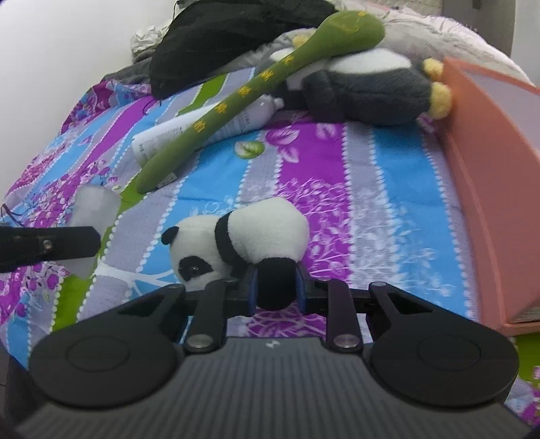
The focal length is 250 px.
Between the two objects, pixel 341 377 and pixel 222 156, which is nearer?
pixel 341 377

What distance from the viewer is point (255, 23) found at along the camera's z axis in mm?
467

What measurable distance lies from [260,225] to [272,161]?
171 millimetres

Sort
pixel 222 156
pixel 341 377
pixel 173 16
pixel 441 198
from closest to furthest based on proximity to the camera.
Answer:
pixel 341 377
pixel 441 198
pixel 222 156
pixel 173 16

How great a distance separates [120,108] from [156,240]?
0.53m

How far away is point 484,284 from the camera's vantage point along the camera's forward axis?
0.487 ft

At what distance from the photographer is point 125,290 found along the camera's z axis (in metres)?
0.20

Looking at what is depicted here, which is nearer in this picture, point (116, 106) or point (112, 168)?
point (112, 168)

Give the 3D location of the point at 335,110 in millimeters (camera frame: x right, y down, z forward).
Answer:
(84, -136, 322)

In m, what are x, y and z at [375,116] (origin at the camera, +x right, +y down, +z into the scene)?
(0.130, -0.119, 0.291)

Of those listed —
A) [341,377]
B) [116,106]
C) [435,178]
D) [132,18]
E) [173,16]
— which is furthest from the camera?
[173,16]

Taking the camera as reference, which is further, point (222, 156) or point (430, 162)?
point (222, 156)

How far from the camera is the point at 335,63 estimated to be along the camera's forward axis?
30.7cm

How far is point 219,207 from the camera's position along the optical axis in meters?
0.27

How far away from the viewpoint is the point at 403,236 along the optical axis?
20.2 cm

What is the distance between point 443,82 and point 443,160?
0.407 ft

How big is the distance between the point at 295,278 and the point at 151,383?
0.329 ft

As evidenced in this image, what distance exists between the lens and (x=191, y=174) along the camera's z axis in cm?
31.0

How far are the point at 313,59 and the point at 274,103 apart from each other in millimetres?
88

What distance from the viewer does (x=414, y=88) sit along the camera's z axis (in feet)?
0.80

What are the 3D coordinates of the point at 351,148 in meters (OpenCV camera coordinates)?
(0.100, -0.080, 0.311)

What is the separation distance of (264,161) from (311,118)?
11.7 centimetres

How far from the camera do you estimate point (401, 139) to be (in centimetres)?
30.7
